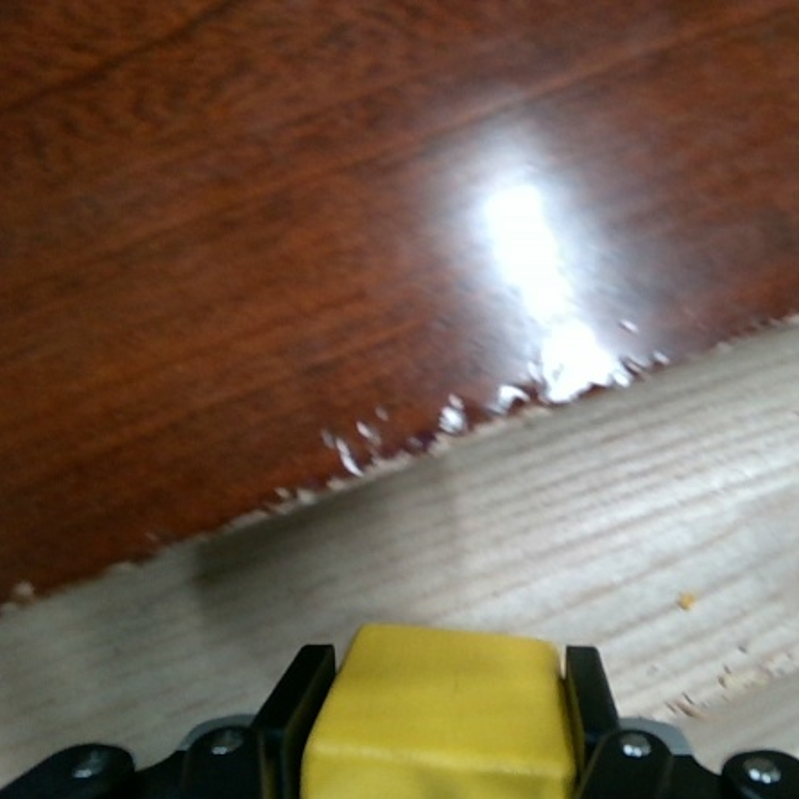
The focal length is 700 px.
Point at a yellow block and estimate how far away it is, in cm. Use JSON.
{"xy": [441, 753], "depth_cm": 12.0}
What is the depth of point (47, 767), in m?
0.11
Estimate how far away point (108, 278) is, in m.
0.11
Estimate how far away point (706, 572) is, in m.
0.21
